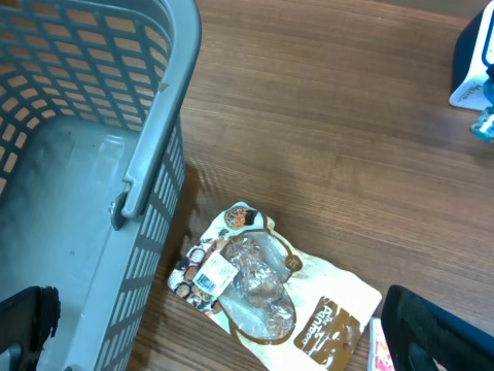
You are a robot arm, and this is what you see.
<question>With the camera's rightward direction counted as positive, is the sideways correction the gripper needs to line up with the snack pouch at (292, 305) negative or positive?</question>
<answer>Positive</answer>
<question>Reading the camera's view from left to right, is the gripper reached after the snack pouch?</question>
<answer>No</answer>
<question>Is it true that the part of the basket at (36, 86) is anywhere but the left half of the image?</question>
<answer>No</answer>
